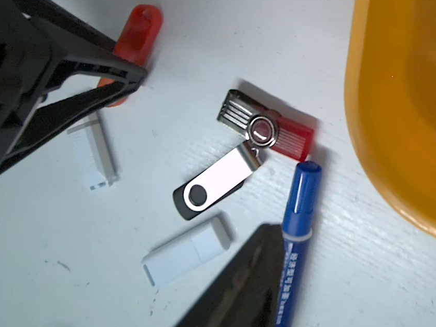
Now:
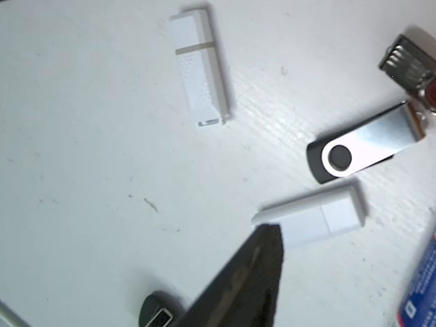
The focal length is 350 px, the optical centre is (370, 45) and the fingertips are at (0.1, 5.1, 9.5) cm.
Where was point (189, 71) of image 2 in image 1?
[78, 146]
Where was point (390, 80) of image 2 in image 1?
[227, 127]
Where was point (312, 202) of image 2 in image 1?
[186, 237]
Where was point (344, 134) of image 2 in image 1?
[199, 175]
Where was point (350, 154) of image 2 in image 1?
[205, 191]
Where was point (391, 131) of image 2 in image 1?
[233, 166]
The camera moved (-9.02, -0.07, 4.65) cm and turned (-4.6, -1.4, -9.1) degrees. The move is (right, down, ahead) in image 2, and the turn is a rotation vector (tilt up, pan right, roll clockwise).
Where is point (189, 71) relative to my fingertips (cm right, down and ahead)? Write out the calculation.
In image 1: (78, 146)
Lens distortion: small
Corrected for the turn = (78, 146) rotated by (4.6, 1.4, 9.1) degrees = (87, 70)
Parallax in x = 87 - 189 = -102 px
Pixels from centre = 87 - 370 = -283 px
Depth = (focal length × move right - pixels from centre × move ahead) / parallax = (350 × (-9.02) - (-283) × 4.65) / (-102) = (-3157 - (-1315.95)) / (-102) = -1841.05 / (-102) = 18.0 cm
Right of the camera ≈ -9.4 cm
Down from the camera ≈ 1.2 cm
Offset = (right, down, depth) - fingertips = (-9.4, 1.2, 18.0) - (0.1, 5.1, 9.5) = (-9.5, -3.9, 8.5) cm
Would closing now pinch that exact spot? no
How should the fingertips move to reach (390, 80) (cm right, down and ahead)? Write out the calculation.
In image 1: (227, 127)
Lens distortion: small
Corrected for the turn = (227, 127) rotated by (4.6, 1.4, 9.1) degrees = (230, 75)
Parallax in x = 230 - 390 = -160 px
Pixels from centre = 230 - 370 = -140 px
Depth = (focal length × move right - pixels from centre × move ahead) / parallax = (350 × (-9.02) - (-140) × 4.65) / (-160) = (-3157 - (-651)) / (-160) = -2506 / (-160) = 15.7 cm
Right of the camera = (x - centre x) × depth / focal length = (390 - 370) × 15.7 / 350 = 0.9 cm
Down from the camera = (y - centre y) × depth / focal length = (80 - 45) × 15.7 / 350 = 1.6 cm
Offset = (right, down, depth) - fingertips = (0.9, 1.6, 15.7) - (0.1, 5.1, 9.5) = (0.8, -3.5, 6.2) cm
Would closing now pinch that exact spot? no
